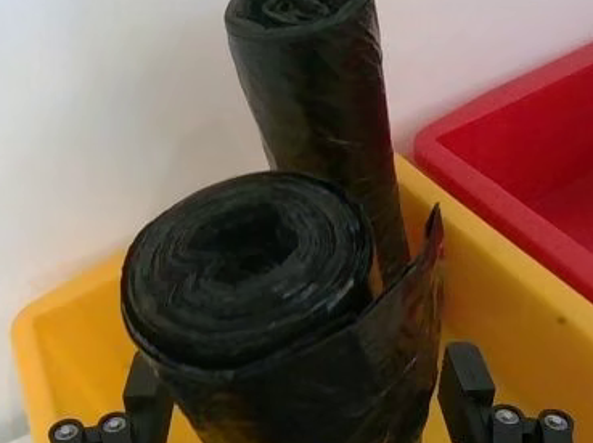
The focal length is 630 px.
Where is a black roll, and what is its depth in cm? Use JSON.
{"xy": [304, 34], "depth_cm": 17.1}
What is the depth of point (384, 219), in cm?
22.6
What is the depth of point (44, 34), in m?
0.24
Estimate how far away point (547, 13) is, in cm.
30.6
